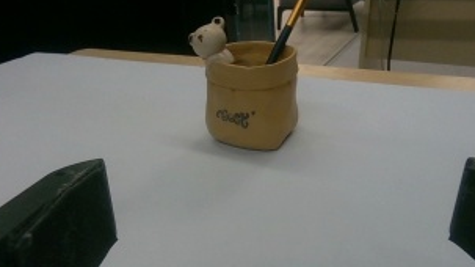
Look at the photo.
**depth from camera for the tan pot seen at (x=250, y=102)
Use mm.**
275 millimeters

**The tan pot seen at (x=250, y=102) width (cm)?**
7.5 centimeters

